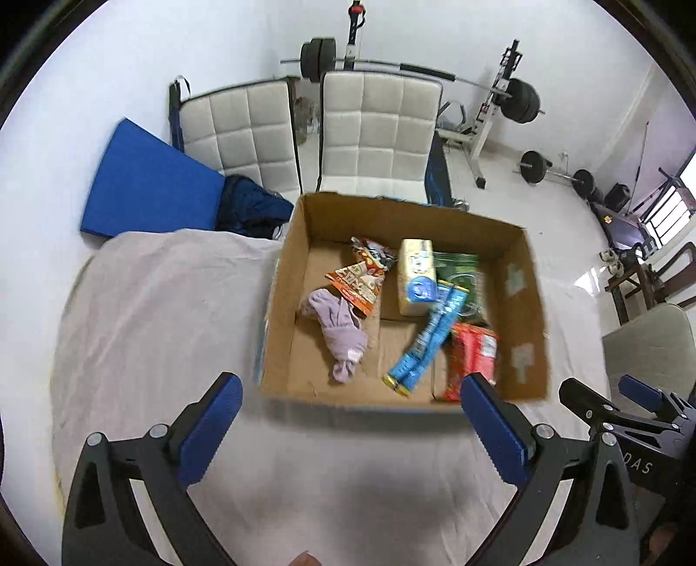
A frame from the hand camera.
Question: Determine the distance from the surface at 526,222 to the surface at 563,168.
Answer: about 114.2 cm

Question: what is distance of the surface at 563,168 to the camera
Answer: about 171.7 cm

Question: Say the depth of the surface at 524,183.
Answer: about 166.8 cm

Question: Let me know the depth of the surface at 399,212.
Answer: about 34.5 cm

